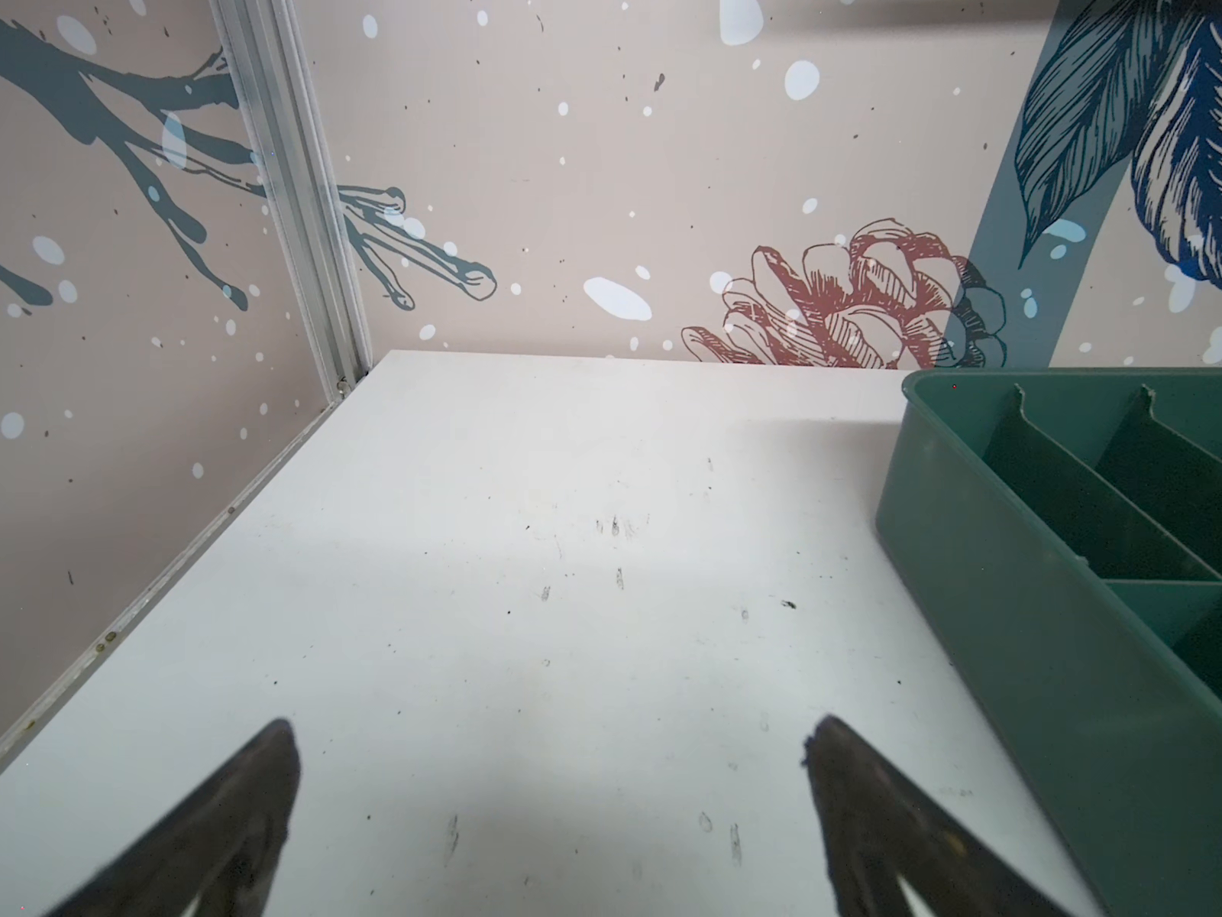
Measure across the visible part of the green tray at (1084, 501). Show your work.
Real size ≈ 20.7 cm
Edge pixels: (1081, 371), (1081, 870)
Size in pixels = 870 - 371 = 499 px
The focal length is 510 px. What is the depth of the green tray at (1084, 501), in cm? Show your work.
Distance from the camera = focal length * real size / size in pixels = 510 * 20.7 / 499 = 21.2 cm
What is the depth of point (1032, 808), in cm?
18.2
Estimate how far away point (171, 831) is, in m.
0.067
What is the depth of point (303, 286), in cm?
47.6
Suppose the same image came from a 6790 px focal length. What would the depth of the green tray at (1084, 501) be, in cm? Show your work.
Distance from the camera = focal length * real size / size in pixels = 6790 * 20.7 / 499 = 281.7 cm
